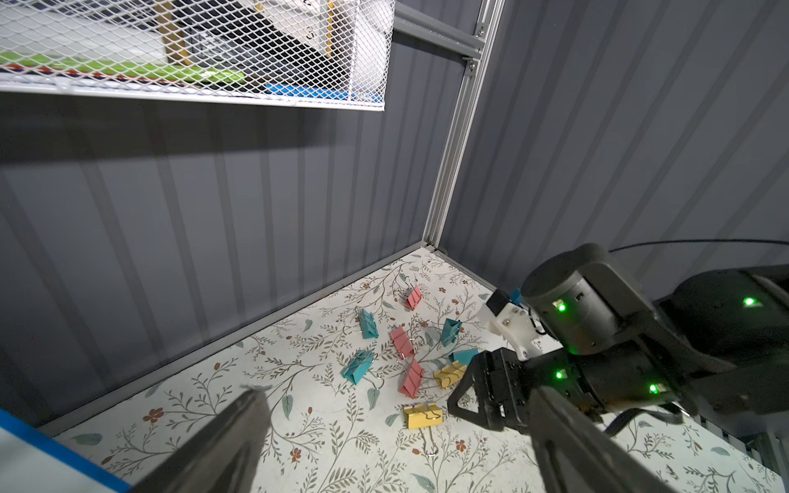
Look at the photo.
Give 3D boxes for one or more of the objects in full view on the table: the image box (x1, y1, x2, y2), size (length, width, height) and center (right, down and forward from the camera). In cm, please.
- teal binder clip: [342, 350, 374, 385]; [4.5, 2.9, 1.8]; [-5.6, 17.4, 43.0] cm
- red binder clip: [390, 325, 415, 360]; [4.6, 2.2, 1.6]; [1.3, 15.9, 47.8] cm

